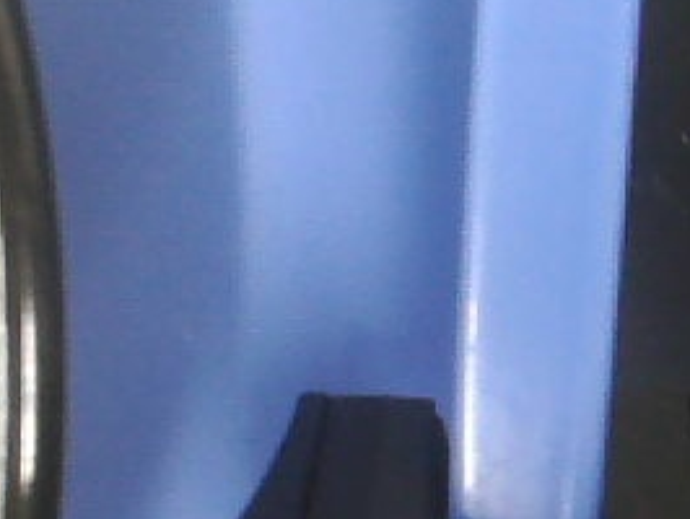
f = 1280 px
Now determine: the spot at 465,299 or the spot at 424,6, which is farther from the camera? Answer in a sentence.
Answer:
The spot at 424,6 is deeper.
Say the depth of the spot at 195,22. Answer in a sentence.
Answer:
I'd say 0.157 m.
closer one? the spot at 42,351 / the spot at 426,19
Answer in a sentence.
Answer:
The spot at 42,351 is the nearer one.
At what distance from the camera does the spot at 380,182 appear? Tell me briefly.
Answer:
0.155 m, roughly.
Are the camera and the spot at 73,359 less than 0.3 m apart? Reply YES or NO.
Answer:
YES.
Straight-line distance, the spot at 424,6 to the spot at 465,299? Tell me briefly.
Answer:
Roughly 0.056 m in a straight line.
